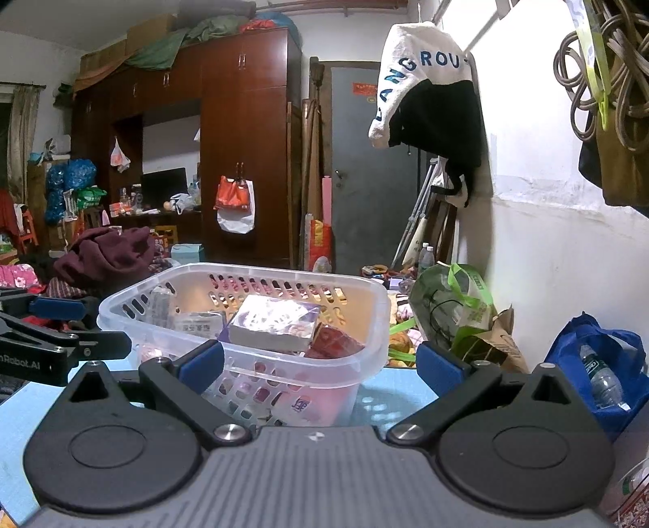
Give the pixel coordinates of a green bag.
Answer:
[458, 309]

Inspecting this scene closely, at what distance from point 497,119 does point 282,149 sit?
1711 millimetres

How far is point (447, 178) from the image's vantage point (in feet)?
3.80

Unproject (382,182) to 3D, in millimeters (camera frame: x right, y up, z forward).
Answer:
(533, 787, 2544)

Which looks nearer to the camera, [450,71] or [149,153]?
[450,71]

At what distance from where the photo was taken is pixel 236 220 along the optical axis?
2389mm

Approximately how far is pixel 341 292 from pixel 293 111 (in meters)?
2.36

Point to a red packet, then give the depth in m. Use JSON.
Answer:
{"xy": [337, 341], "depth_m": 0.253}

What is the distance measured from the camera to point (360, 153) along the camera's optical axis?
8.135ft

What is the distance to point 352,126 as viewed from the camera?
241.1cm

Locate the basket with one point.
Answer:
(365, 325)

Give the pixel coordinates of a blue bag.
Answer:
[596,358]

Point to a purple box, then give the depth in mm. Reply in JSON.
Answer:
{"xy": [276, 321], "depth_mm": 245}

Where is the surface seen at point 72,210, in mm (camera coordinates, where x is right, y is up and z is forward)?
(-2508, 627, 2233)

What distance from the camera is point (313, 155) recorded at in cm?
257.4

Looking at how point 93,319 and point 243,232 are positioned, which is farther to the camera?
point 243,232

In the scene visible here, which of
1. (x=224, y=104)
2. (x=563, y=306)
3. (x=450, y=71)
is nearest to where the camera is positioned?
(x=563, y=306)

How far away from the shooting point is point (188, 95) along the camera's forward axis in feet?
7.14

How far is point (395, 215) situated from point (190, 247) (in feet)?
5.95

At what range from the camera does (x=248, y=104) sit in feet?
7.07

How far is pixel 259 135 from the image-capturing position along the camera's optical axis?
2223 mm

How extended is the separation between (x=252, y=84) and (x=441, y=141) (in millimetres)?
1803
